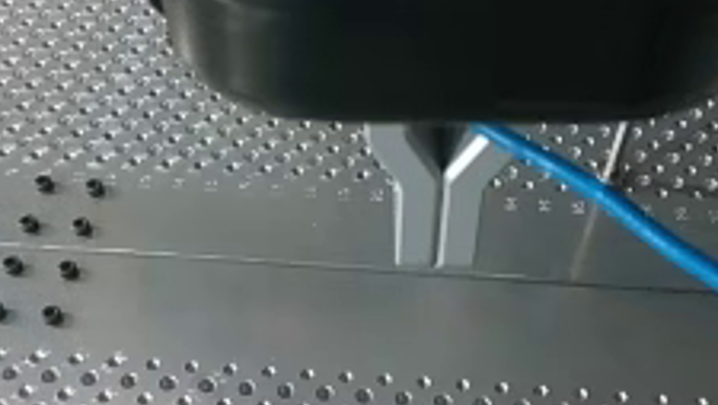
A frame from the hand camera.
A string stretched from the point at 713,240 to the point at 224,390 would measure 29.0 centimetres.
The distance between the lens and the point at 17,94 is 62.8 centimetres.
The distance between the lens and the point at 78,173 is 58.5 centimetres.
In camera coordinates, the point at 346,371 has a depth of 50.0 centimetres.
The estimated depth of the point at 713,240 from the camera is 56.0 centimetres.
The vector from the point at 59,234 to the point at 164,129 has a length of 9.8 centimetres.
